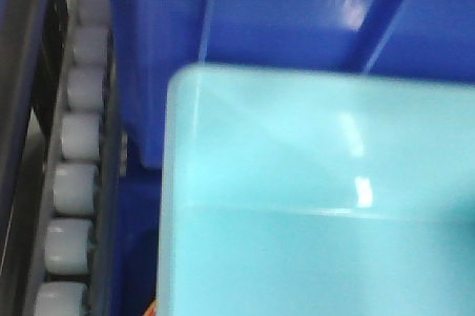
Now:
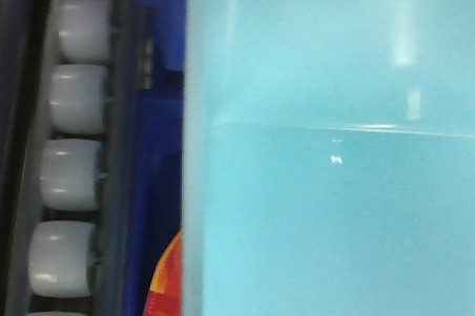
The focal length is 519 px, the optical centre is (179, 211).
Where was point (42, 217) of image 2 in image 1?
[44, 280]
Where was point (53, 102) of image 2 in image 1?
[55, 191]
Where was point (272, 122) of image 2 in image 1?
[224, 209]
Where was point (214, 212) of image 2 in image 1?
[180, 277]
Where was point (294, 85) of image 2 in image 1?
[238, 183]
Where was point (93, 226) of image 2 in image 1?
[84, 285]
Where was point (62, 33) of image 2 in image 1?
[63, 138]
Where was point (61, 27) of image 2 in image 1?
[62, 134]
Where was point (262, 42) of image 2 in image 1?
[212, 154]
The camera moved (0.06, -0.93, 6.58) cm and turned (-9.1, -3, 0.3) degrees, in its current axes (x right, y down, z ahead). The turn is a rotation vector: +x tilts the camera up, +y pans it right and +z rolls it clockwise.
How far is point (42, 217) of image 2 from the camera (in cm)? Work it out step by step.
In image 1: (44, 280)
Lens distortion: small
Corrected for the turn = (44, 280) rotated by (9.1, 3, -0.3) degrees = (74, 197)
Shift in x = 74 - 42 = 32 px
Pixels from centre = 74 - 179 = -105 px
Depth = (focal length * move right - pixels from centre * move ahead) / shift = (519 * 0.06 - (-105) * 6.58) / 32 = (31.14 - (-690.9)) / 32 = 722.04 / 32 = 22.6 cm
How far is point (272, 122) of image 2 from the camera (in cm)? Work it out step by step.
In image 1: (224, 209)
Lens distortion: small
Corrected for the turn = (224, 209) rotated by (9.1, 3, -0.3) degrees = (252, 125)
Shift in x = 252 - 272 = -20 px
Pixels from centre = 252 - 179 = 73 px
Depth = (focal length * move right - pixels from centre * move ahead) / shift = (519 * 0.06 - 73 * 6.58) / (-20) = (31.14 - 480.34) / (-20) = -449.2 / (-20) = 22.5 cm
